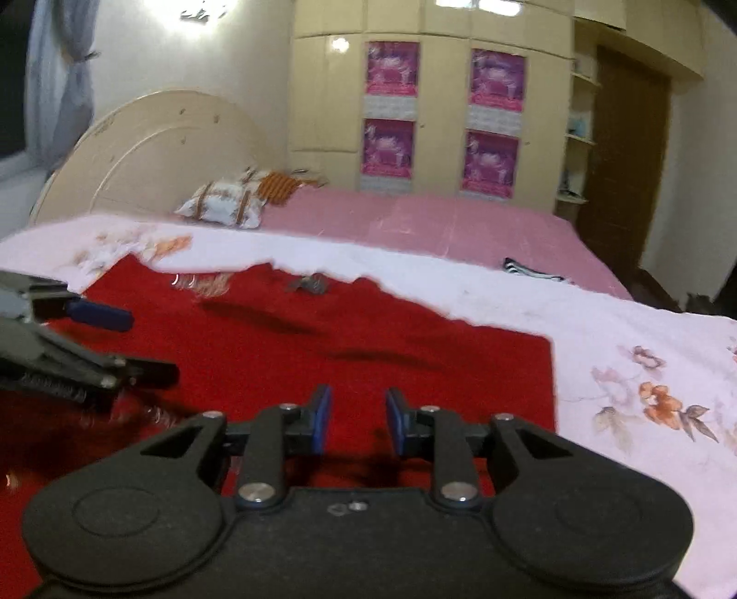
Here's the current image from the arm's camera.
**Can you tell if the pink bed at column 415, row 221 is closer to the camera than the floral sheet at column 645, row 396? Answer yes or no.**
No

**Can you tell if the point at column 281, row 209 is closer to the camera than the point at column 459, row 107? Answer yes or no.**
Yes

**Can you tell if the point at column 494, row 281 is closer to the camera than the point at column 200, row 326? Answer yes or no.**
No

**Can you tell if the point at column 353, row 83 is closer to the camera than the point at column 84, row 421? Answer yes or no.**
No

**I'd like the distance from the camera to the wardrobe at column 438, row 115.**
207 centimetres

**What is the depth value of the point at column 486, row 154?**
213 centimetres

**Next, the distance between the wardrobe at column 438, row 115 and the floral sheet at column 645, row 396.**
240 centimetres

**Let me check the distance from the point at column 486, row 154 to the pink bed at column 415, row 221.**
133 centimetres

